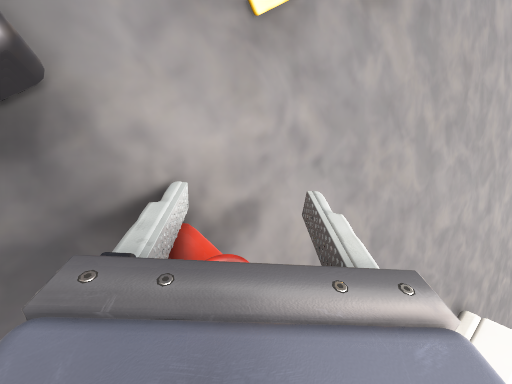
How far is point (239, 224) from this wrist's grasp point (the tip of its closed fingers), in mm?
35

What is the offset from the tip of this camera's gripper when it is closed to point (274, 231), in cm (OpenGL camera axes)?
(2.2, -3.0, -4.6)

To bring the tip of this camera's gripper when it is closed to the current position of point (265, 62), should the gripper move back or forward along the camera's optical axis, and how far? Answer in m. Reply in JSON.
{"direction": "forward", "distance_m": 0.020}

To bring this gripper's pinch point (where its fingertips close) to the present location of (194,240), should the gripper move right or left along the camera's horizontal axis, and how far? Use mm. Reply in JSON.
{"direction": "left", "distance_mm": 27}

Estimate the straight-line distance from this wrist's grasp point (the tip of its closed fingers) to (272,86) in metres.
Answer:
0.094

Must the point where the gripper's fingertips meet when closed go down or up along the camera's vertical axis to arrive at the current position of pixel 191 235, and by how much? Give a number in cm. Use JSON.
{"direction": "down", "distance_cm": 2.0}

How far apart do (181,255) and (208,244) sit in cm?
1.4

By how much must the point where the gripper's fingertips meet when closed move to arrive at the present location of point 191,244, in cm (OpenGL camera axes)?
(-2.7, -2.2, 4.1)

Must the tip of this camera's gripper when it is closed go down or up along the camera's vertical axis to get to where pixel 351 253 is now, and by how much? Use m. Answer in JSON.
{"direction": "down", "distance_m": 0.022}

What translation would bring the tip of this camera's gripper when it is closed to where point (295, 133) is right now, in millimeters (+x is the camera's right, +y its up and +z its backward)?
(40, 56, -43)

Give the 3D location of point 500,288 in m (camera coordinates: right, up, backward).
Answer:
(0.589, -0.232, -0.577)

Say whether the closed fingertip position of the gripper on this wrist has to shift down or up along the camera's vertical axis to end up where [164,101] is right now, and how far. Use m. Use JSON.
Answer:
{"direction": "up", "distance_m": 0.062}

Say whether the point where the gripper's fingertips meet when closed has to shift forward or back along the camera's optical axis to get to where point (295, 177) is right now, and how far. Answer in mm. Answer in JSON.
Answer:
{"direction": "forward", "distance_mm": 50}

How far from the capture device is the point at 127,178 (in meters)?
0.147

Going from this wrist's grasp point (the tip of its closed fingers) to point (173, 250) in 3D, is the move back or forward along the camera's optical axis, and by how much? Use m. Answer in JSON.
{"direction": "back", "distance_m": 0.036}

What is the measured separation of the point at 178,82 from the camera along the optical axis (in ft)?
0.507

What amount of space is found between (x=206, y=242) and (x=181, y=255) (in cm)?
1.5

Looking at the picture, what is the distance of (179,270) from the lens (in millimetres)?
71

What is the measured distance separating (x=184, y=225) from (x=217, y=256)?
6.8cm

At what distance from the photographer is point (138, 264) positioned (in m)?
0.071
